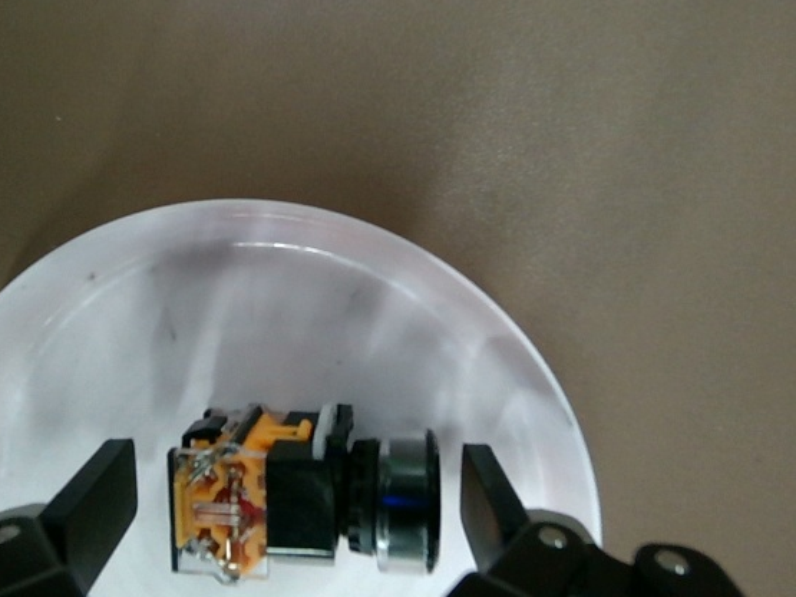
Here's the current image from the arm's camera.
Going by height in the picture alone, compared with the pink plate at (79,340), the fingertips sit lower.
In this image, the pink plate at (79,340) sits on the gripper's left.
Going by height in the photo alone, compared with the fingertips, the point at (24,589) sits lower.
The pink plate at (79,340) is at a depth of 0.16 m.
